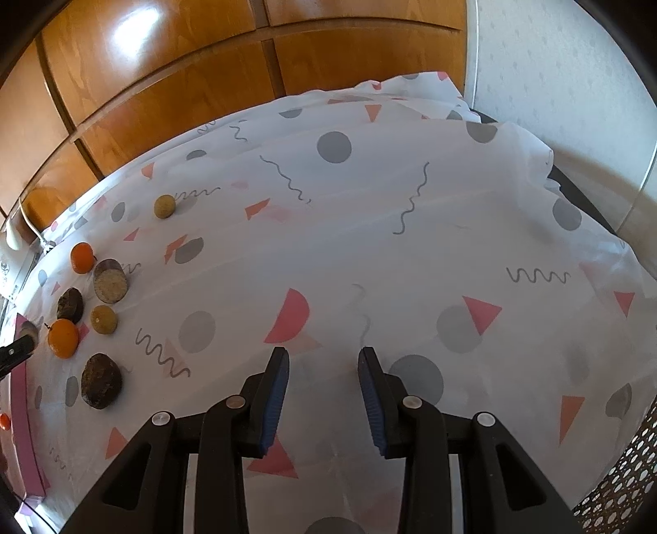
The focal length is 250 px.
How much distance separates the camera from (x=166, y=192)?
0.261 m

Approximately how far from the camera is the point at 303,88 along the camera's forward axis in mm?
328

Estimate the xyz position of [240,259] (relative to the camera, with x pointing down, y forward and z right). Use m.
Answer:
(-0.020, 0.180, -0.061)

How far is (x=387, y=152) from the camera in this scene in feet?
0.629

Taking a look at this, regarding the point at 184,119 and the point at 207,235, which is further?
the point at 184,119

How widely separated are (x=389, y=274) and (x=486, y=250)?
8.0 centimetres

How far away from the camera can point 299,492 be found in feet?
0.301

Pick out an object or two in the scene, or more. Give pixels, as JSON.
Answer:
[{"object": "perforated basket", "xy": [624, 473]}, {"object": "cloth", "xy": [596, 247]}, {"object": "fruit group", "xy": [101, 386]}]

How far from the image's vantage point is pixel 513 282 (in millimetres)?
138

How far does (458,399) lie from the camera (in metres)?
0.107

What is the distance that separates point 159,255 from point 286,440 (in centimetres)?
19.6

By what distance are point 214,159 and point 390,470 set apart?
0.329 metres

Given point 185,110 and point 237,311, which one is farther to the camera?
point 185,110

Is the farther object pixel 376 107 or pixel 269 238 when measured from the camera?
pixel 376 107

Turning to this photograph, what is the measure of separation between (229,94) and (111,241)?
29.3cm

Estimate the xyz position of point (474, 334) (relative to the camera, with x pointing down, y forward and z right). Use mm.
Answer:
(28, 125, 87)

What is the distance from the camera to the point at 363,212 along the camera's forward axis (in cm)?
18.8

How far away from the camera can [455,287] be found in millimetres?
143
